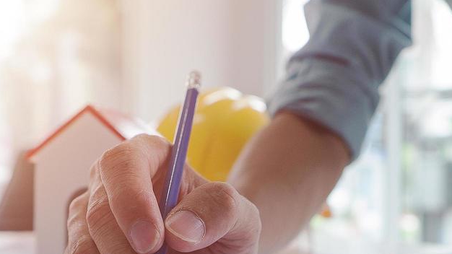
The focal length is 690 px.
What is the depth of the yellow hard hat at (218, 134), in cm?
103.5
